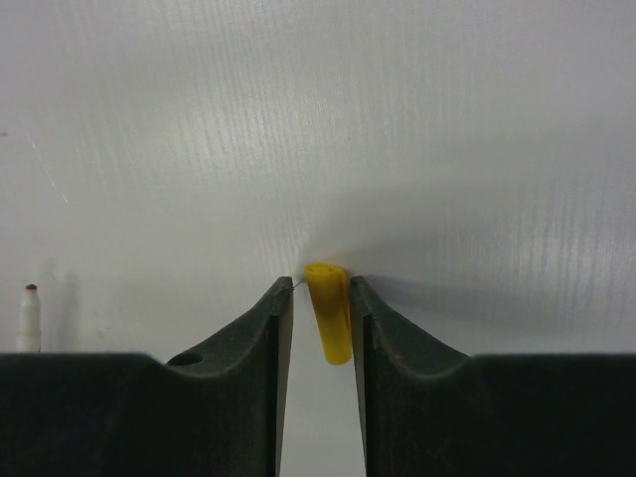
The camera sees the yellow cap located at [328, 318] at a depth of 15 cm.
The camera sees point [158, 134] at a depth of 15 cm.
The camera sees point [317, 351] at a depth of 16 cm.
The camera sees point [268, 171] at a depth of 14 cm.
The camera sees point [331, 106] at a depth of 13 cm.
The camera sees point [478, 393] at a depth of 3 cm.
